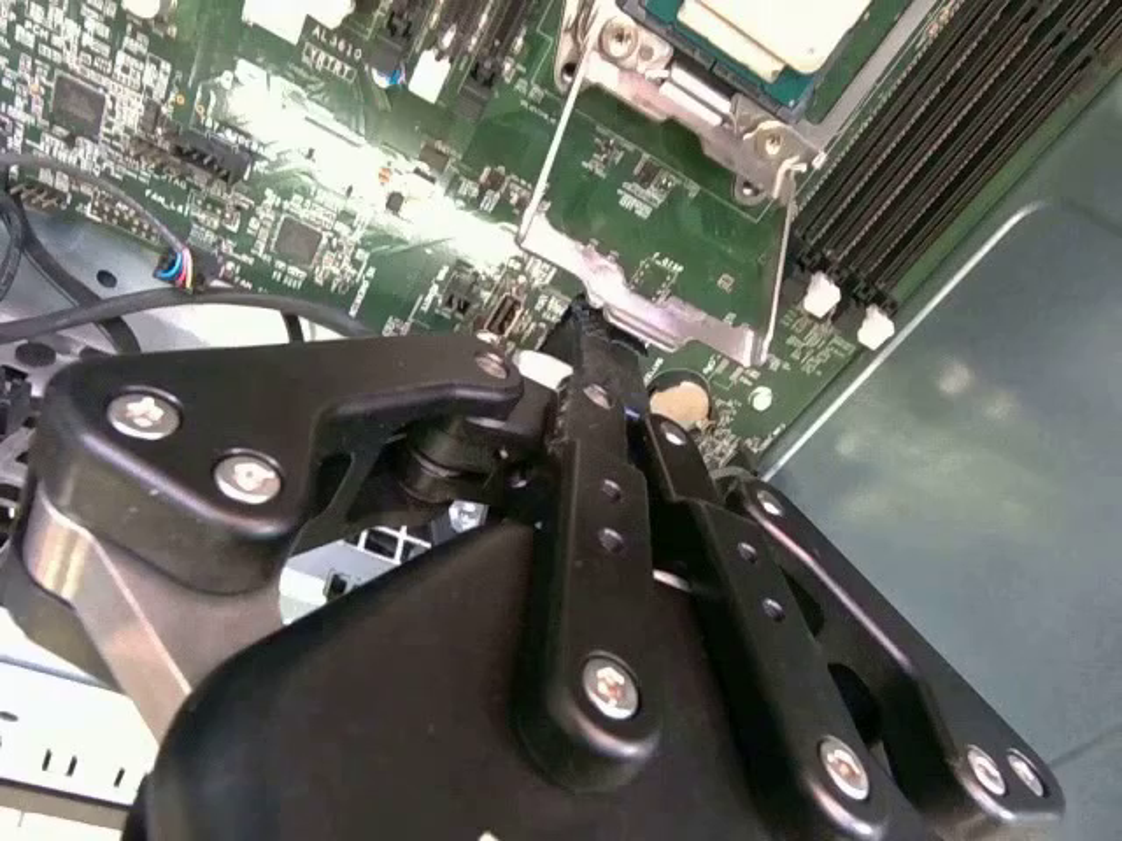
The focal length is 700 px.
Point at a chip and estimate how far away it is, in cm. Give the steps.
Pixel: (79, 104)
Endpoints: (70, 132), (84, 85)
Span in pixels = sqrt((84 - 70)**2 + (132 - 85)**2) = 49 px
True span ~ 1.2 cm
Distance from the camera = focal length * true span / span in pixels = 700 * 1.2 / 49 = 17.1 cm
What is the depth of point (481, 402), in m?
0.114
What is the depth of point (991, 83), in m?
0.170
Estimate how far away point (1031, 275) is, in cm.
17.3
